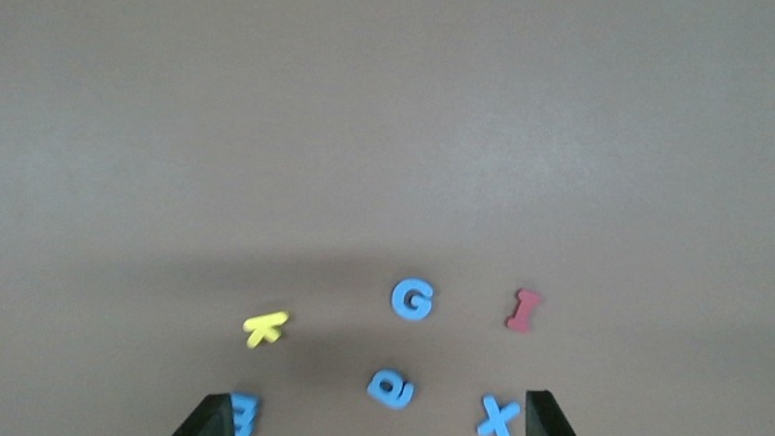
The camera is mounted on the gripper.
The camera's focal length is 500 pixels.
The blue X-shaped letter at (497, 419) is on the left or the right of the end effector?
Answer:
right
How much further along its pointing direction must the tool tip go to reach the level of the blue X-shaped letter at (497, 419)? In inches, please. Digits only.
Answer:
8.1
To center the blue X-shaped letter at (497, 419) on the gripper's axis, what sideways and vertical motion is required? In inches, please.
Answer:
right 3.1 and down 4.7
